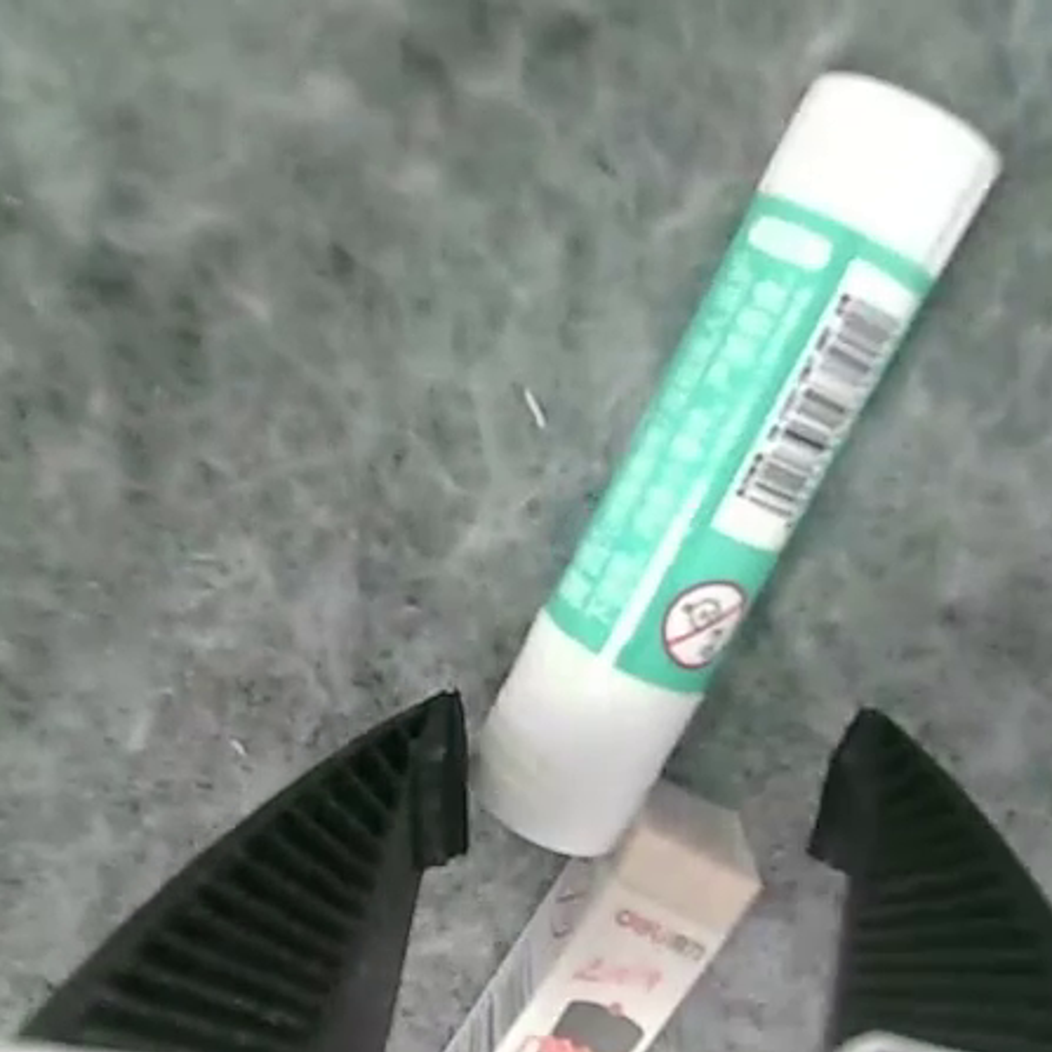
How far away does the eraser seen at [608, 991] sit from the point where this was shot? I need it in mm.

124 mm

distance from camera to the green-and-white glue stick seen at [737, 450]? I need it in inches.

4.1 in

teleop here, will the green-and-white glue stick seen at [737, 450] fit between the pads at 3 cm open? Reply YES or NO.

YES

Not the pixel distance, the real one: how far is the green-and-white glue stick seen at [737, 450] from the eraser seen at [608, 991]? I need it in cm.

6.5 cm

